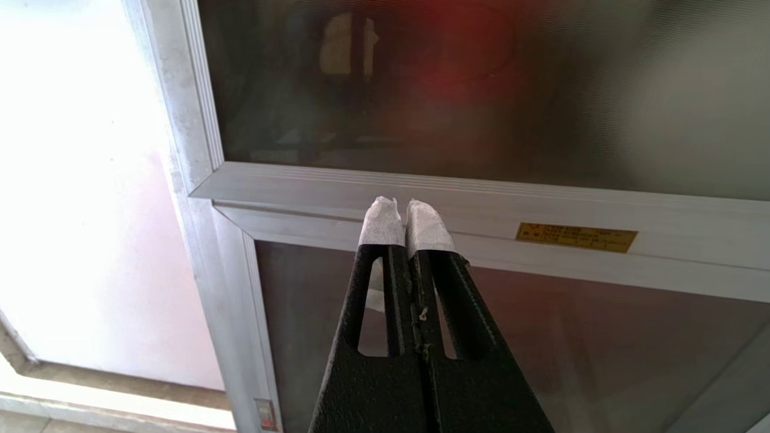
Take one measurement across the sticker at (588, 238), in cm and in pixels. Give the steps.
True size ≈ 8.5 cm
Endpoints: (518, 233), (631, 242)
Size in the image = √((631 − 518)² + (242 − 233)²) = 113 px
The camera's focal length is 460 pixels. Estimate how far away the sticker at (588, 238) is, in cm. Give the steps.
Distance from the camera = focal length × true size ÷ size in the image = 460 × 8.5 ÷ 113 = 34.6 cm
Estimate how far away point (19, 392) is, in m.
1.128
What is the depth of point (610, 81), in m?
0.289
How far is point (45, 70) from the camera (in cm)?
58.8
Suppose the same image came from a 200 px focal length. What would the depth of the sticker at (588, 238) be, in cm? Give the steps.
Distance from the camera = focal length × true size ÷ size in the image = 200 × 8.5 ÷ 113 = 15.0 cm
